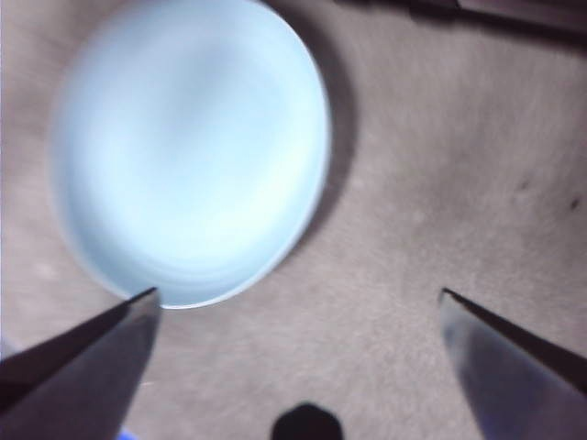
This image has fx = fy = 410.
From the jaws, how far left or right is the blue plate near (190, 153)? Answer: Left by 3.0 inches
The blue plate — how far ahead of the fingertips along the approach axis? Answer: 6.6 inches
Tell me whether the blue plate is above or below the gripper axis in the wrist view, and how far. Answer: Up by 0.4 inches
